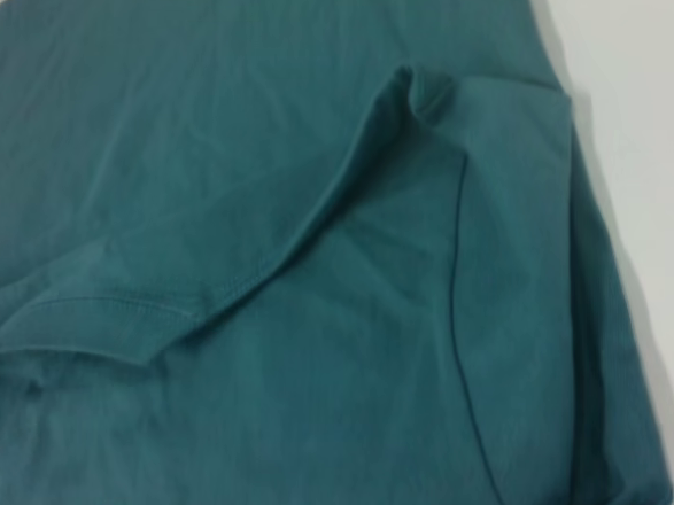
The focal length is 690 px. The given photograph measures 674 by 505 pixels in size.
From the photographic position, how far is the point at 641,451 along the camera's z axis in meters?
0.199

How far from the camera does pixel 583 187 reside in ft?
0.791

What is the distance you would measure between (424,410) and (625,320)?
69mm

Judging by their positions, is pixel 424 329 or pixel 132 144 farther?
pixel 132 144

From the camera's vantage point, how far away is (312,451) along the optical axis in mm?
243

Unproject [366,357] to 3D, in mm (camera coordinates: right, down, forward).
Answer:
(11, 38, 249)

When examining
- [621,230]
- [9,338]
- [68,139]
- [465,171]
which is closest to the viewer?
[621,230]

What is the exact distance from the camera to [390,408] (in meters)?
0.237

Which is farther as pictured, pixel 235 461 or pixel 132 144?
pixel 132 144

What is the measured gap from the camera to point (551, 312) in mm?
225

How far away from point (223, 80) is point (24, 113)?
0.519 feet

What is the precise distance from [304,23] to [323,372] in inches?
7.34

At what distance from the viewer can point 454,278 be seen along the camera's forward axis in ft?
0.819

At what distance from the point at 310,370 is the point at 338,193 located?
0.075 m

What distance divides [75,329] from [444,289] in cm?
17.7

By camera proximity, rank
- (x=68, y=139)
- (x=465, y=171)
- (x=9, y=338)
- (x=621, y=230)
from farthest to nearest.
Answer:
(x=68, y=139) → (x=9, y=338) → (x=465, y=171) → (x=621, y=230)

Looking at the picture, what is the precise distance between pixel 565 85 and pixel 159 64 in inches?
9.13

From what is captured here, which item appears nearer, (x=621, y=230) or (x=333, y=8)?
(x=621, y=230)

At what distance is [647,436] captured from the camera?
0.200 metres

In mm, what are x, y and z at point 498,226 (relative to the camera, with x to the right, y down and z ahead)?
(58, -9, 248)

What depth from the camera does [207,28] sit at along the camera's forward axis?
0.390 m

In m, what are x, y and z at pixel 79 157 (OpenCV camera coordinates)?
(-0.144, -0.053, 0.393)

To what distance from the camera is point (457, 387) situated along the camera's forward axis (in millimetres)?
229
